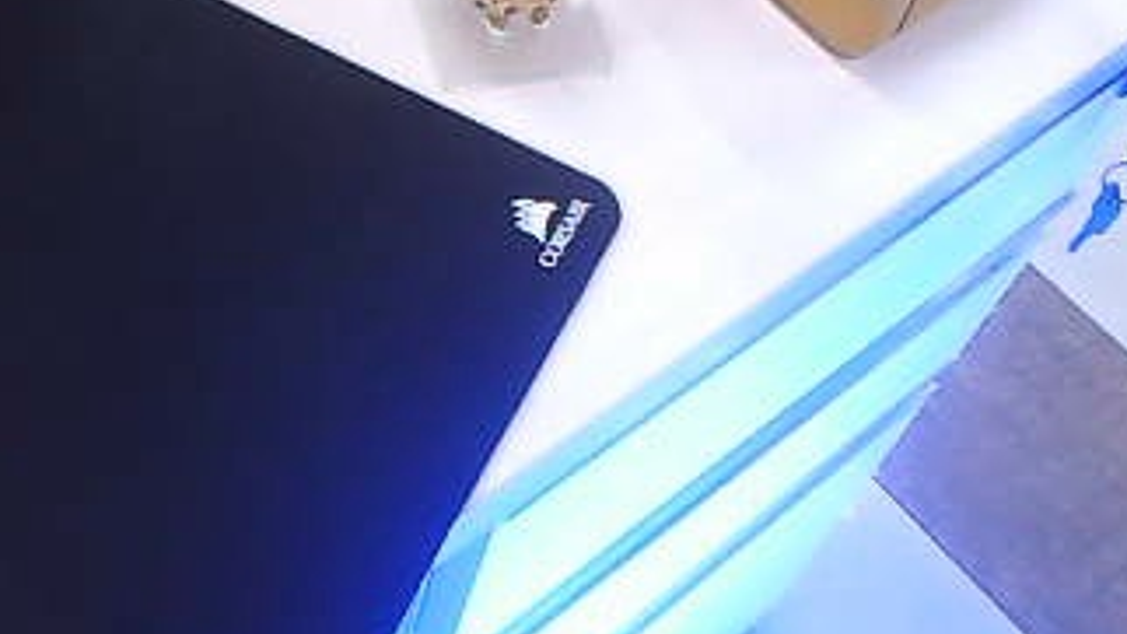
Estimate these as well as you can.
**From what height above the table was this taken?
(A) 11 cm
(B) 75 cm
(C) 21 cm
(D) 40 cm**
(D)

